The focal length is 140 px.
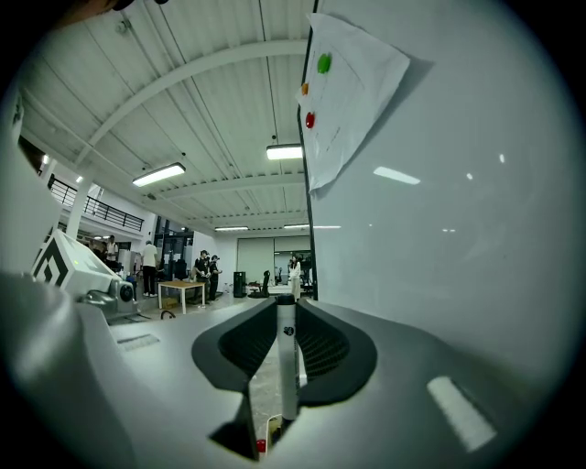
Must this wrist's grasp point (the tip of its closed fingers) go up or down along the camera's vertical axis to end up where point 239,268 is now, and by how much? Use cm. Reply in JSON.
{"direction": "down", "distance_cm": 128.9}

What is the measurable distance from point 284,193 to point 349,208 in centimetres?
325.9

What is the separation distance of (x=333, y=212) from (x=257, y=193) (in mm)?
3256

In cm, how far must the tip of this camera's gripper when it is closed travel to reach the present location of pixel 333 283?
8.2

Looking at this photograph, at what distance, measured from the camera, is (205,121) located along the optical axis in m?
1.28

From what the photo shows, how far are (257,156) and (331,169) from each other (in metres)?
2.28

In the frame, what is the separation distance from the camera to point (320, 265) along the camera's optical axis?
218 mm

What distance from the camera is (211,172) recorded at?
7.474 feet

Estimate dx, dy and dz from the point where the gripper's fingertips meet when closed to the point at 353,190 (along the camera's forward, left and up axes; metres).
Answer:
(0.006, -0.062, 0.090)

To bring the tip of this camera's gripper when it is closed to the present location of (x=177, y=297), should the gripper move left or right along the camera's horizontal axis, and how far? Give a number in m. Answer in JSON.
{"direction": "left", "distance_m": 3.760}

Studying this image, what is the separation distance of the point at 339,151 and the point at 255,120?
1879mm

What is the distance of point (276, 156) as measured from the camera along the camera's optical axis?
5.286 ft

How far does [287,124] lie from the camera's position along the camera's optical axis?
1492 mm

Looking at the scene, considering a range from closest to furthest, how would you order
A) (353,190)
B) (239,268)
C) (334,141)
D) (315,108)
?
(353,190)
(334,141)
(315,108)
(239,268)

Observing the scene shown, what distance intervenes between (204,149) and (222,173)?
0.64 metres

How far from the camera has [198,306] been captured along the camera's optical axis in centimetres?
359.1

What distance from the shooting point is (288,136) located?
169.7 centimetres

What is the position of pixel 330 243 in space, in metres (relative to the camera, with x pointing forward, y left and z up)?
(0.172, -0.051, -0.014)

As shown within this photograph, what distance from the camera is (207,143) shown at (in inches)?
63.66

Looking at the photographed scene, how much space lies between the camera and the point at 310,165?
0.826 ft

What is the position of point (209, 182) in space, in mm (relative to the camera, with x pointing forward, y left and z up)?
(2540, 1706, 1031)

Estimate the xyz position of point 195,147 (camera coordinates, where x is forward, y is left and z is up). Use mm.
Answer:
(1647, 1444, 1273)

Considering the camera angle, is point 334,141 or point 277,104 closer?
point 334,141

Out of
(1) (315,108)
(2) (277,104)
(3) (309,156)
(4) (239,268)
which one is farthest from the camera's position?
(4) (239,268)

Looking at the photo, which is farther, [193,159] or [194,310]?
[194,310]

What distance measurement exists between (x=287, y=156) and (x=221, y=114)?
3.219ft

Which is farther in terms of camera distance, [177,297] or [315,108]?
[177,297]
